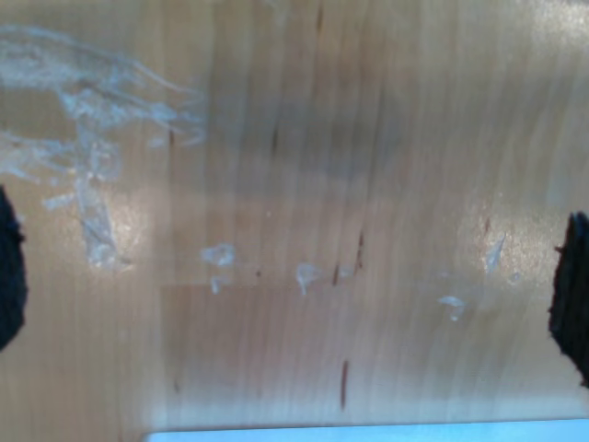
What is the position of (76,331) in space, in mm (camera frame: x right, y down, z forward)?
(-55, 27, 138)

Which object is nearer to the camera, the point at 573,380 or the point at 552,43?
the point at 552,43

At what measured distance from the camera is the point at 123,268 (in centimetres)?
13.2

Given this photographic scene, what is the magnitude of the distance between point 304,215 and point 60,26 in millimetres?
62

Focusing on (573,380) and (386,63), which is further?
(573,380)

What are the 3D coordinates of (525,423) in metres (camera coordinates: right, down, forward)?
(0.065, 0.059, 0.163)

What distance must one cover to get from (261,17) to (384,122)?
0.109 feet

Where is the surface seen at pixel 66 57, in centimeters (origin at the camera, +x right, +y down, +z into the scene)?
(-4.6, -3.1, 11.0)

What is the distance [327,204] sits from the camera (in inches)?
5.02

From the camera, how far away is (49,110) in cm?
11.4

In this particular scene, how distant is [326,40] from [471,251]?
6.1 centimetres

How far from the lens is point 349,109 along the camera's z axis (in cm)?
11.8

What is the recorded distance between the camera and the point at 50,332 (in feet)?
0.452

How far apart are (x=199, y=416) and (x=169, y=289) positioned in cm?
4.1

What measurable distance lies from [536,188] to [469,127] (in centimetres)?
2.3

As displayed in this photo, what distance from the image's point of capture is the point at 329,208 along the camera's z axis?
128mm

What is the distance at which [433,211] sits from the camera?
130 millimetres

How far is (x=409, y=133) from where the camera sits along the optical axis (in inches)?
4.77

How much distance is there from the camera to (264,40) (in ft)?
0.363
